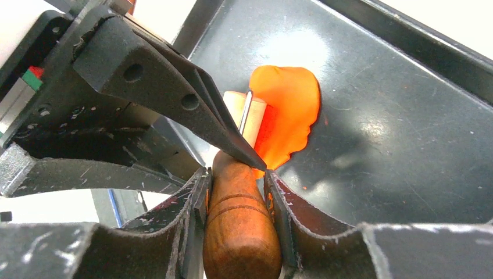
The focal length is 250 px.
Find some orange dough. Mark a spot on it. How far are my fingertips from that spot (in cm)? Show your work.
Where the fingertips would meet: pixel (240, 176), depth ~ 14.9 cm
Orange dough: pixel (285, 86), depth ~ 23.6 cm
Forward = object depth - fingertip depth = 23.6 - 14.9 = 8.7 cm
Right of the fingertips ~ 4.0 cm
Down from the fingertips ~ -7.1 cm
Straight-line distance = sqrt(forward**2 + right**2 + down**2) = sqrt(8.7**2 + 4.0**2 + (-7.1)**2) = 11.9 cm
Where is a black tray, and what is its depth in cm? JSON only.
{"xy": [392, 165], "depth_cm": 18.6}
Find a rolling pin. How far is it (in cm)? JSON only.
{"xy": [242, 247], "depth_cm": 8.3}
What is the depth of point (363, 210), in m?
0.196
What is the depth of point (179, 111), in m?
0.114
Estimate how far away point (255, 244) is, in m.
0.084
